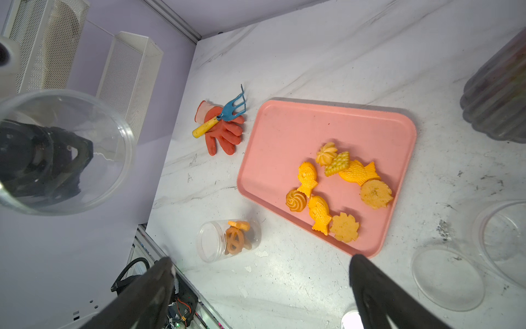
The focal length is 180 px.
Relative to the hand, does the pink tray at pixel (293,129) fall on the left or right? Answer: right
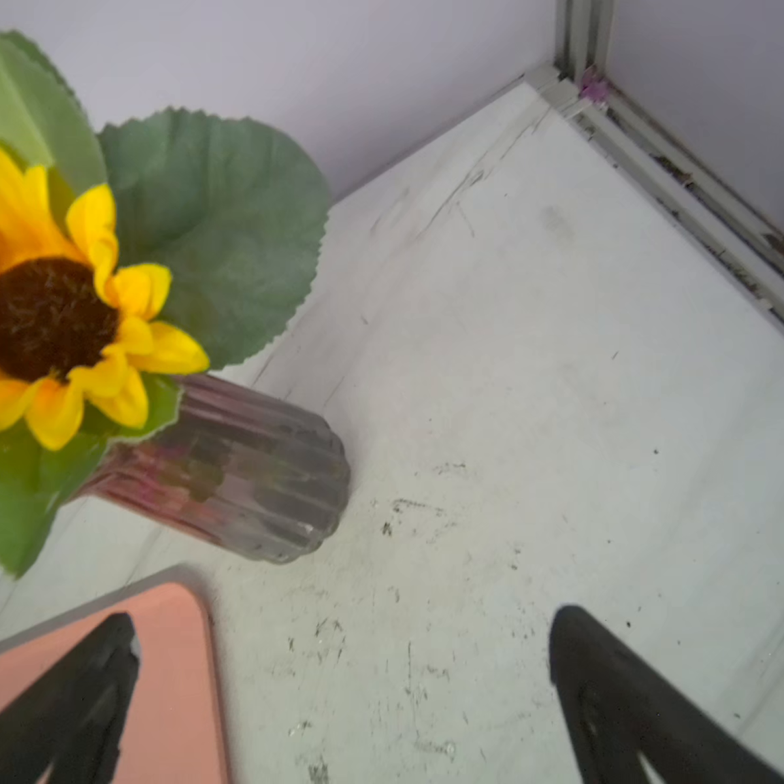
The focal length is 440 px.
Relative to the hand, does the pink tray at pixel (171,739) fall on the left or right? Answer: left
